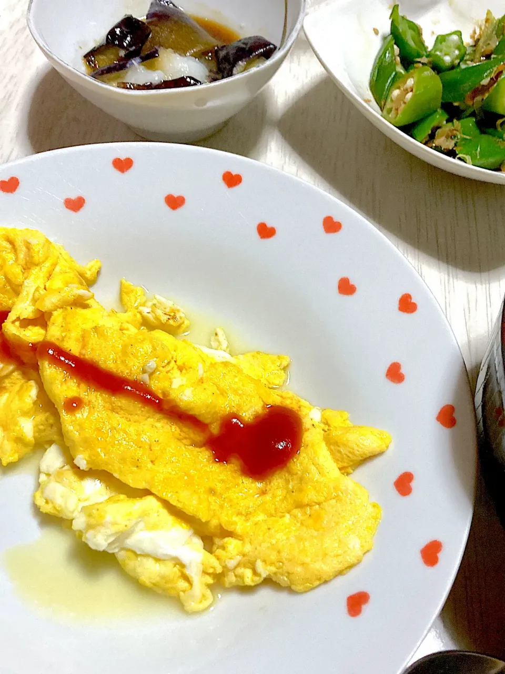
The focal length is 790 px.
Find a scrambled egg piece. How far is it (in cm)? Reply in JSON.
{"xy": [192, 466], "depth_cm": 29.9}
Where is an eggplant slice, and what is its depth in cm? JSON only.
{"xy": [162, 84], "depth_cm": 33.2}
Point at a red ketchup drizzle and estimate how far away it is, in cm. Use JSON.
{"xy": [233, 432], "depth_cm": 30.2}
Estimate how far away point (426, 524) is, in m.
0.271
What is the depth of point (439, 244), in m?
0.355
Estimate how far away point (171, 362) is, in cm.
30.3
